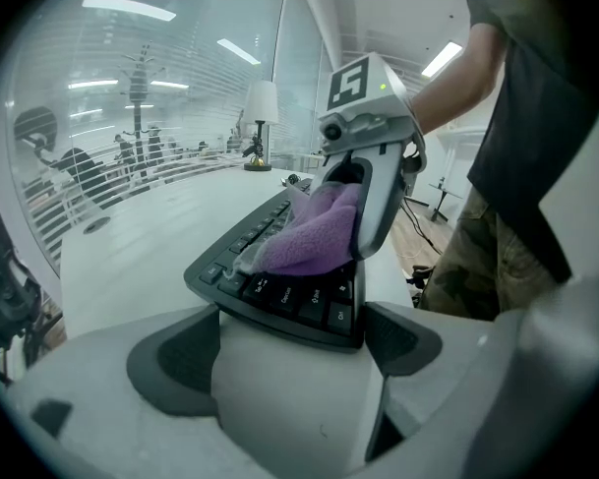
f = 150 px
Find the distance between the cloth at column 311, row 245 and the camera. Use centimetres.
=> 10.6 centimetres
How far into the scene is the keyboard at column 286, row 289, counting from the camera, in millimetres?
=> 102 millimetres
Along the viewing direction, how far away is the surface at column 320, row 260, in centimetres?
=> 11.2 centimetres
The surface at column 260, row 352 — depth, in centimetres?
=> 8.3 centimetres
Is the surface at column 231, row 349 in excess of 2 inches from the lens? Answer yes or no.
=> yes
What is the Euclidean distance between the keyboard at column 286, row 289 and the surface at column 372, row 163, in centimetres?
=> 13.7 centimetres
